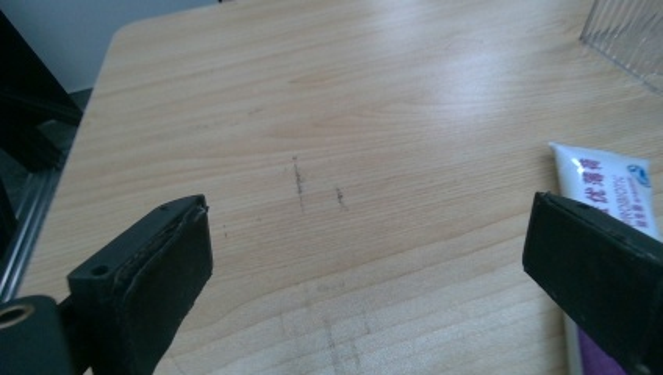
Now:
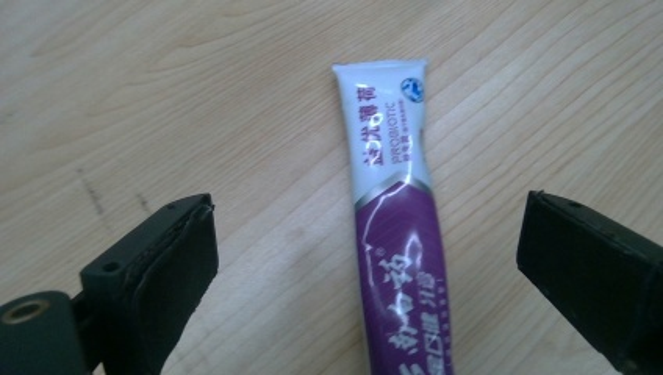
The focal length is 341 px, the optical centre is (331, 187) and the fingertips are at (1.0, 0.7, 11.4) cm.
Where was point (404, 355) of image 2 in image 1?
out of view
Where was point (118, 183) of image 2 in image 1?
[322, 175]
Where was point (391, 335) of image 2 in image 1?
out of view
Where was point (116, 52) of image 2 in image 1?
[351, 93]
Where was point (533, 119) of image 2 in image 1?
out of view
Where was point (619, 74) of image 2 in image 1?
out of view
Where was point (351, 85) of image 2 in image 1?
[572, 156]
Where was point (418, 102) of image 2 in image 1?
[646, 186]
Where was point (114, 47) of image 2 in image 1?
[351, 91]
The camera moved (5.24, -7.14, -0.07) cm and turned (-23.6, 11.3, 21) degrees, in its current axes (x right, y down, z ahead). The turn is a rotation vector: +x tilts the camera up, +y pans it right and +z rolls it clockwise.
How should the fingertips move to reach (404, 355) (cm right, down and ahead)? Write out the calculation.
Same point in image 1: out of view, so can't triangulate
Estimated depth ≈ 12.5 cm
Right of the camera = (x − centre x) × depth / focal length = (404 − 331) × 12.5 / 341 = 2.7 cm
Down from the camera = (y − centre y) × depth / focal length = (355 − 187) × 12.5 / 341 = 6.2 cm
From the fingertips = (right, down, depth) − fingertips = (2.7, 6.2, 12.5) − (1.0, 0.7, 11.4) = (1.7, 5.5, 1.1) cm
Between the fingers? no
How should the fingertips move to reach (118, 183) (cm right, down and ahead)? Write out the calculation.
Same point in image 1: (322, 175)
Lens distortion: small
With the camera's turn undone = (322, 175) rotated by (23.6, -11.3, -21) degrees = (217, 42)
Disparity in y = 42 − 183 = -141 px
Pixels from centre = 42 − 187 = -145 px
Depth = (focal length × move down − pixels from centre × move ahead) / disparity = (341 × (-7.14) − (-145) × (-0.07)) / (-141) = (-2434.74 − 10.15) / (-141) = -2444.89 / (-141) = 17.3 cm
Right of the camera ≈ -11.0 cm
Down from the camera ≈ -0.2 cm
From the fingertips = (right, down, depth) − fingertips = (-11.0, -0.2, 17.3) − (1.0, 0.7, 11.4) = (-12.0, -0.9, 5.9) cm
Between the fingers? no
